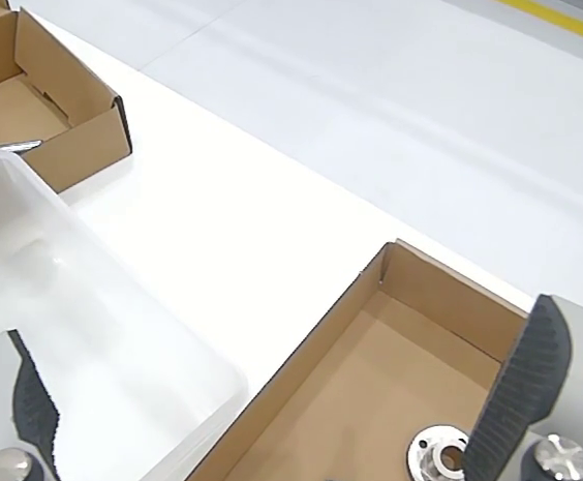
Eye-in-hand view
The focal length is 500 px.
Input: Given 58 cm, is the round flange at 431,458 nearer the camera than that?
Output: yes
